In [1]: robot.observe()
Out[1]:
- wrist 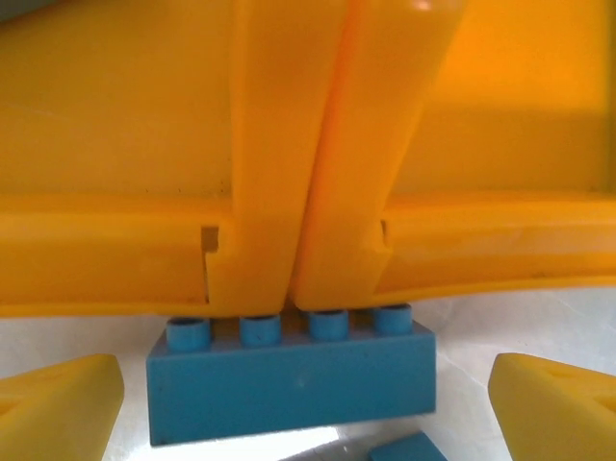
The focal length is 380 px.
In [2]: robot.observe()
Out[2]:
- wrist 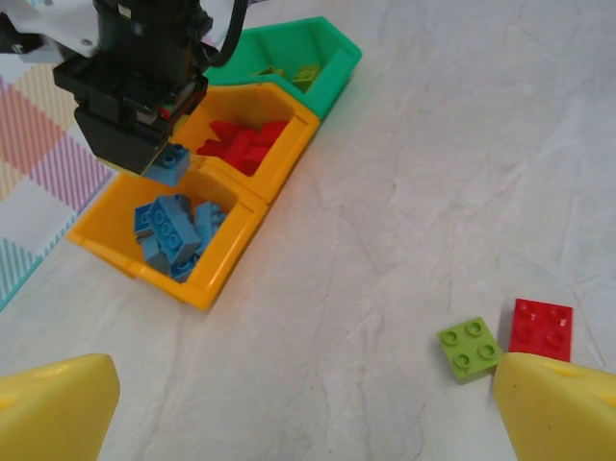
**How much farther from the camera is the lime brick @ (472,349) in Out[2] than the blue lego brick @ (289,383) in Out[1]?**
15.7 centimeters

